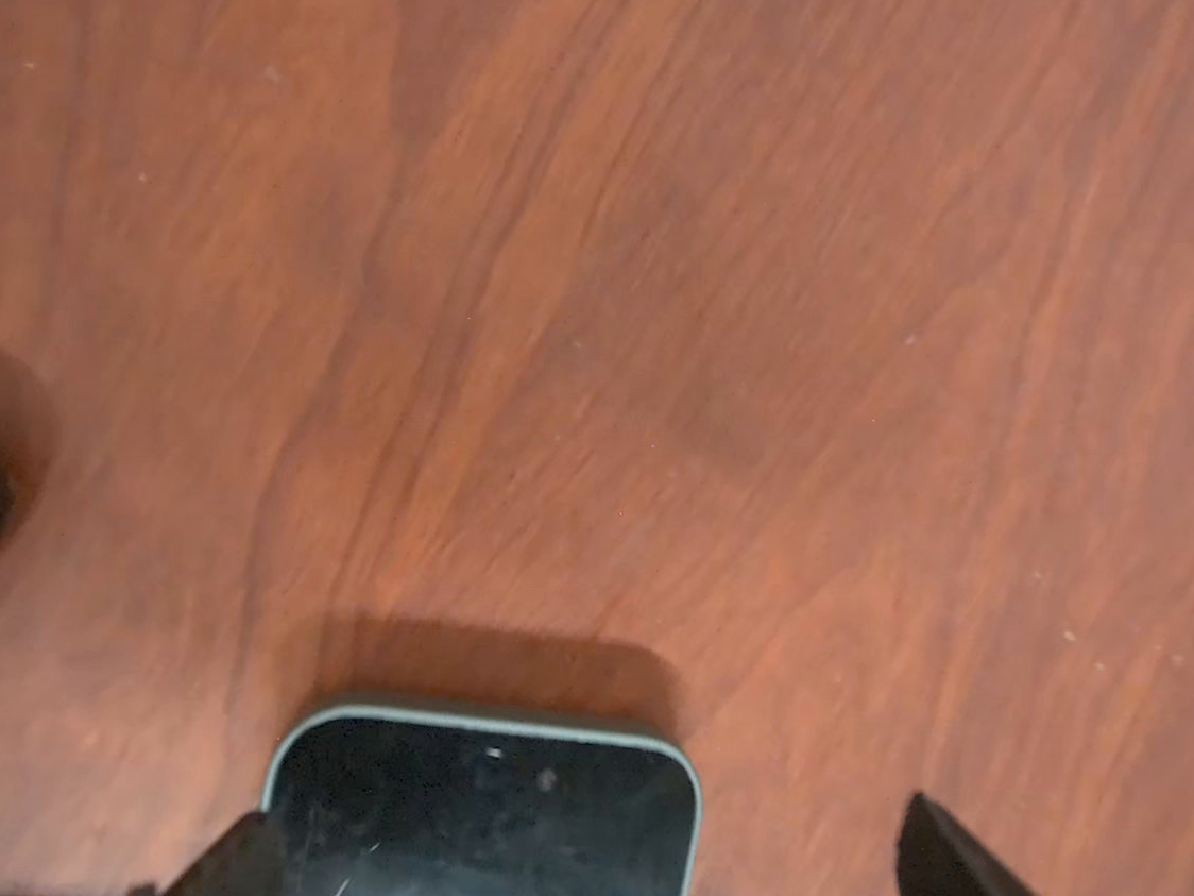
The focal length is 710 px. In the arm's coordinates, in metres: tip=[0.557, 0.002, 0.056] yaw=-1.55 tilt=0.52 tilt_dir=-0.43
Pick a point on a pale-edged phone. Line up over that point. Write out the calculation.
Pale-edged phone: at (483, 871)
Going straight down, the gripper lands at: (554, 728)
Error right in the image ≈ -0.012 m
Error up in the image ≈ -0.022 m
Image right, in the arm's axes = (cos(yaw), sin(yaw)) = (cos(-1.55), sin(-1.55)) = (0.021, -1.000)
Image up, in the arm's axes = (-sin(yaw), cos(yaw)) = (1.000, 0.021)
Move = error right × image right + error up × image up = -0.012 × (0.021, -1.000) + (-0.022) × (1.000, 0.021) = (-0.022, 0.012) m
New position = tip + move = (0.557, 0.002) + (-0.022, 0.012) = (0.535, 0.014) m
Length of the move = √((-0.022)² + 0.012²) = 0.025 m
Already lined up (within 0.02 m)? 0.025 ≥ 0.02, so no
